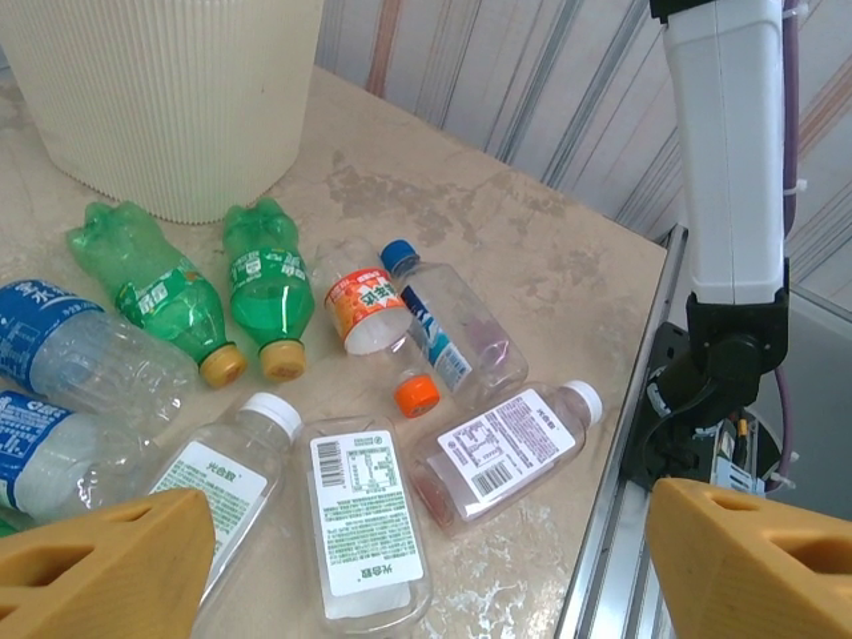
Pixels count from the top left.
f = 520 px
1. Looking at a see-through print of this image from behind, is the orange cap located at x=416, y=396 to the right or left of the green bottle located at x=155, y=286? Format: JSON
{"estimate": "left"}
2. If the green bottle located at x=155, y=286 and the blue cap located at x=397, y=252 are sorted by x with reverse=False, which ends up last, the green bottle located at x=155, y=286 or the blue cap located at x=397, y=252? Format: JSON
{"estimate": "the blue cap"}
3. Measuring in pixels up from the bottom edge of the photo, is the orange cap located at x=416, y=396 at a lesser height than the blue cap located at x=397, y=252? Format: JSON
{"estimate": "yes"}
